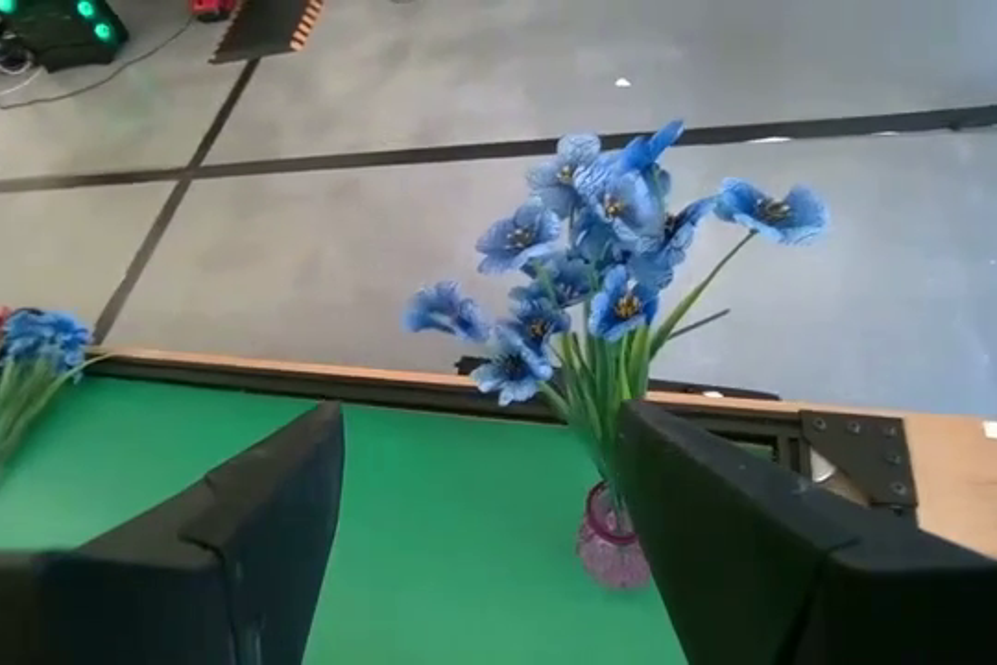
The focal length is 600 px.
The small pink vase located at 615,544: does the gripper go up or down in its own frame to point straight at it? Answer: down
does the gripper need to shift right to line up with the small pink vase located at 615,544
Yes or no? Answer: yes
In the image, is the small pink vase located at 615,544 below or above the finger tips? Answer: below
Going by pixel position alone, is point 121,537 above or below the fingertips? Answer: below
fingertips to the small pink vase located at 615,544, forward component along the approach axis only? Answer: around 22.0 cm
